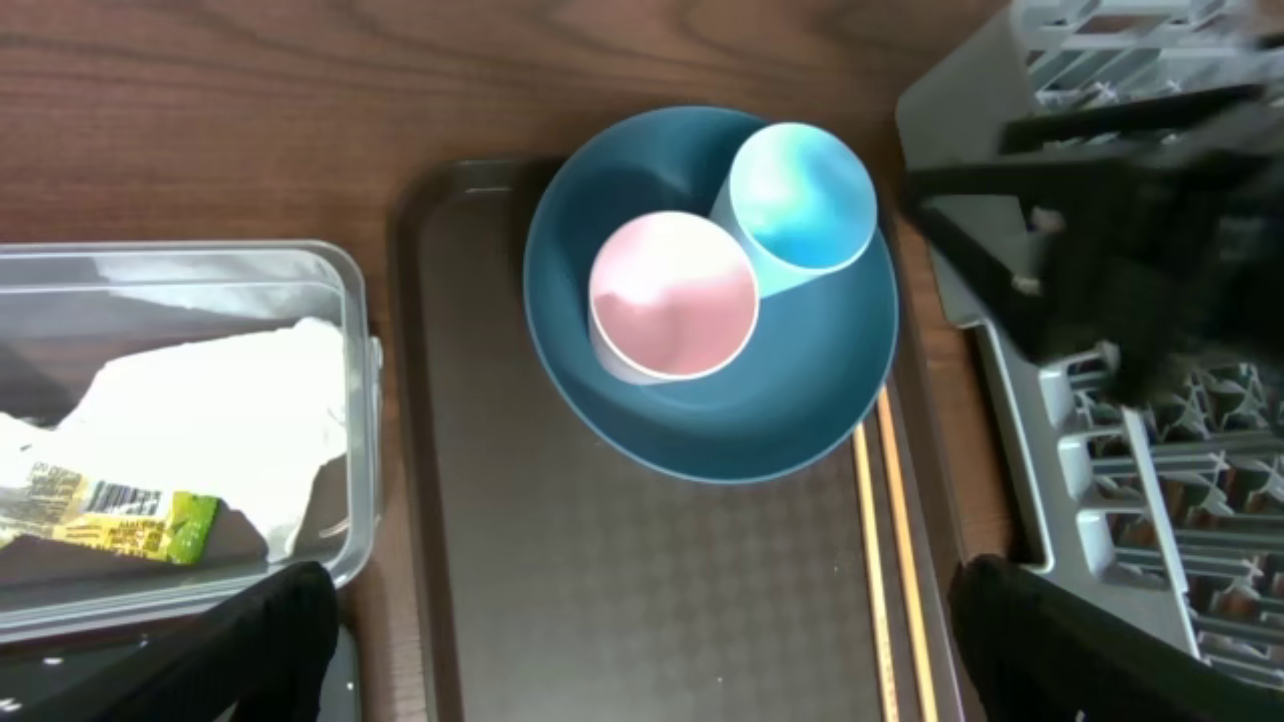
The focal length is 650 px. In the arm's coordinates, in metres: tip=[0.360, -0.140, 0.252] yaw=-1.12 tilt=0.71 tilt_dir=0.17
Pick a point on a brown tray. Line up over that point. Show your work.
Brown tray: at (645, 594)
Spot straight below the gripper: (525, 531)
Offset right in the picture ≈ 0.063 m
Offset up in the picture ≈ -0.032 m
Picture right, in the arm's axes = (cos(yaw), sin(yaw)) = (cos(-1.12), sin(-1.12)) = (0.436, -0.900)
Picture up, in the arm's axes = (-sin(yaw), cos(yaw)) = (0.900, 0.436)
Move = offset right × picture right + offset up × picture up = 0.063 × (0.436, -0.900) + (-0.032) × (0.900, 0.436) = (-0.001, -0.071) m
Target = tip + move = (0.360, -0.140) + (-0.001, -0.071) = (0.359, -0.211) m
Length of the move = √((-0.001)² + (-0.071)²) = 0.071 m
Lined up before the move (within 0.02 m)? 0.071 ≥ 0.02, so no
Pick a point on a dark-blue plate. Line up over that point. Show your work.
Dark-blue plate: at (733, 428)
Spot straight below the gripper: (525, 531)
Offset right in the picture ≈ 0.111 m
Offset up in the picture ≈ 0.057 m
Picture right, in the arm's axes = (cos(yaw), sin(yaw)) = (cos(-1.12), sin(-1.12)) = (0.436, -0.900)
Picture up, in the arm's axes = (-sin(yaw), cos(yaw)) = (0.900, 0.436)
Move = offset right × picture right + offset up × picture up = 0.111 × (0.436, -0.900) + 0.057 × (0.900, 0.436) = (0.100, -0.075) m
Target = tip + move = (0.360, -0.140) + (0.100, -0.075) = (0.460, -0.215) m
Length of the move = √(0.100² + (-0.075)²) = 0.125 m
Lined up before the move (within 0.02 m)? 0.125 ≥ 0.02, so no
